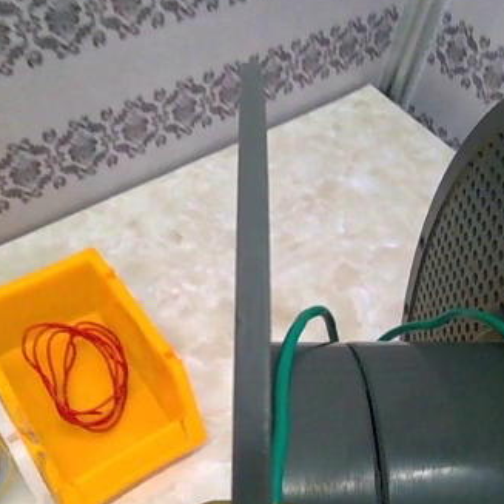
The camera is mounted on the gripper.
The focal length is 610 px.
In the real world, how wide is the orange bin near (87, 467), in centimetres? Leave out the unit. 12.2
